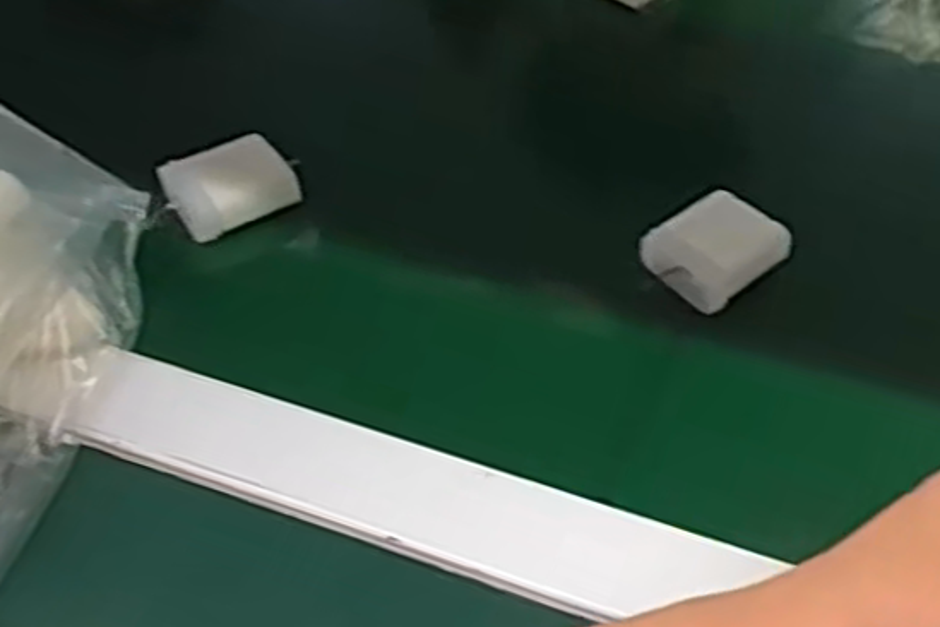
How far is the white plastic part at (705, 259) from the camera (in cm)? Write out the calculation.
Opposite edges: (665, 286), (760, 210)
Real span ~ 5.0 cm
Apparent span = sqrt((760 - 665)**2 + (286 - 210)**2) = 122 px
Focal length ~ 1170 px
Distance = focal length * real span / apparent span = 1170 * 5.0 / 122 = 48.0 cm
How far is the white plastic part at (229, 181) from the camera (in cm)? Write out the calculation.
Opposite edges: (167, 207), (282, 155)
Real span ~ 5.4 cm
Apparent span = sqrt((282 - 167)**2 + (207 - 155)**2) = 126 px
Distance = focal length * real span / apparent span = 1170 * 5.4 / 126 = 50.1 cm
